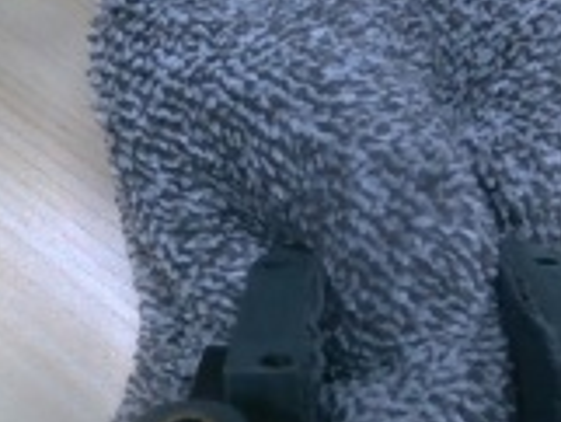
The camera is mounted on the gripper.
The camera sees point 315,402 at a depth of 7.3 centimetres.
The camera sees point 19,329 at a depth of 12.1 centimetres.
The camera sees the speckled grey towel located at 419,106 at a depth of 9.9 centimetres.
The camera sees point 360,378 at a depth of 8.6 centimetres.
The camera sees point 141,214 at a depth of 10.2 centimetres.
The camera sees point 555,43 at a depth of 10.3 centimetres.
The estimated depth of point 179,326 from the camera is 9.6 centimetres.
